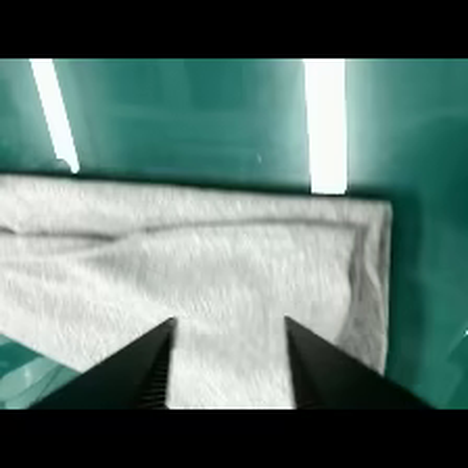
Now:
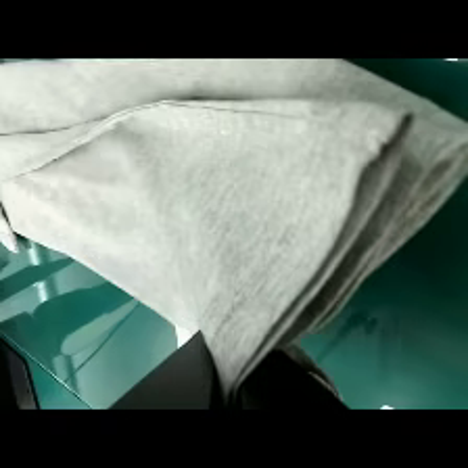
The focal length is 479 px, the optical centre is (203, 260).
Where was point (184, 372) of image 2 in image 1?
on the gripper
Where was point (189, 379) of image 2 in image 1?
on the gripper
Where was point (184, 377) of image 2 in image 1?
on the gripper
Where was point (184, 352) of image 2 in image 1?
on the gripper
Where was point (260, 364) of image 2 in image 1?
on the gripper
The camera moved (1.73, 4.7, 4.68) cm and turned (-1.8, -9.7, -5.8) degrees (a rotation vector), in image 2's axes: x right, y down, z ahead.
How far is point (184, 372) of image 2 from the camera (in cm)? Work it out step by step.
Same point in image 1: it moves with the camera, so can't triangulate
Estimated depth ≈ 12.1 cm
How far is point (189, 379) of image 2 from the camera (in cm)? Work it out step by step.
Same point in image 1: it moves with the camera, so can't triangulate
Estimated depth ≈ 11.8 cm
